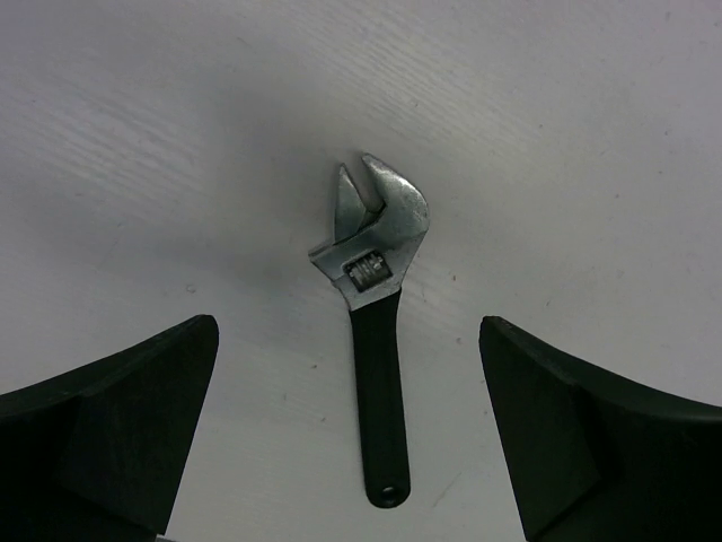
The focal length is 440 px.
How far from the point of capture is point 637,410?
6.8cm

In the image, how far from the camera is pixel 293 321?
7.55 inches

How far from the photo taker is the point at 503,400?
12.4cm

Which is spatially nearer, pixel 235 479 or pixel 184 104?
pixel 184 104

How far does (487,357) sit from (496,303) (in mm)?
68

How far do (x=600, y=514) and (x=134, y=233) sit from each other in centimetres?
16.9

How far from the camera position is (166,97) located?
0.151m

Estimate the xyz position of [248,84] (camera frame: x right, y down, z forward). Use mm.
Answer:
(-40, -67, 153)

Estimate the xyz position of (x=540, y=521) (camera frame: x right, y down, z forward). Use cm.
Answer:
(4.0, 5.5, 9.9)

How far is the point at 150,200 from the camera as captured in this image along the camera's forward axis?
0.164m

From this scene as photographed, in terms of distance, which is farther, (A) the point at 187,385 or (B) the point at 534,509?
(A) the point at 187,385

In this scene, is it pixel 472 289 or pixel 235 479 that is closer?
pixel 472 289

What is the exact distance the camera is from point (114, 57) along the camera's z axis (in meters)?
0.144

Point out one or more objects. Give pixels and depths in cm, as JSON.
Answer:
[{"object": "black-handled wrench", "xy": [376, 373], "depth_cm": 19.9}, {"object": "table", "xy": [588, 136], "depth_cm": 17.7}]

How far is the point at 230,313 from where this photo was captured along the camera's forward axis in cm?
18.6

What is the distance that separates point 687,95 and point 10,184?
0.261 metres

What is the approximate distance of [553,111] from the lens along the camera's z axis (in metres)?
0.171

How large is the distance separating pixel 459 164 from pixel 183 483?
0.664 ft
